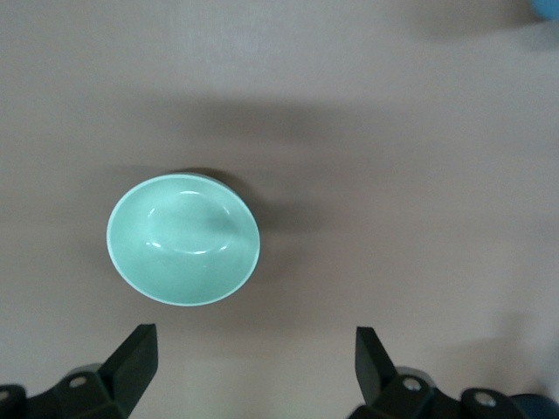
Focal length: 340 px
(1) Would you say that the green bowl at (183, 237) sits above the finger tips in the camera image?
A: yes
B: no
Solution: A
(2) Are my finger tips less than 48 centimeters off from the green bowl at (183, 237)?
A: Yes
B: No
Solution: A
